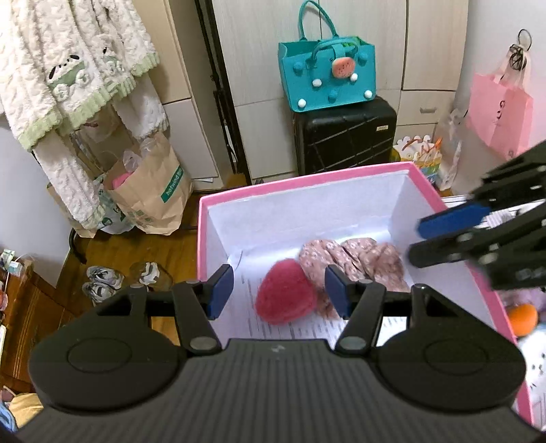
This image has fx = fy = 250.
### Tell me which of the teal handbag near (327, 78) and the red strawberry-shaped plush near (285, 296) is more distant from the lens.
The teal handbag.

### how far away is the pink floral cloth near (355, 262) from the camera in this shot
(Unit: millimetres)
About 246 mm.

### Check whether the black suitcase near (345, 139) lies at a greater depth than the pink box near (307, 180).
Yes.

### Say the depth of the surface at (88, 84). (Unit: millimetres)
About 487 mm.

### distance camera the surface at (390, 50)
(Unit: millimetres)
About 773 mm.

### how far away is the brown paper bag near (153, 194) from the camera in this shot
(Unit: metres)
About 0.865 m.

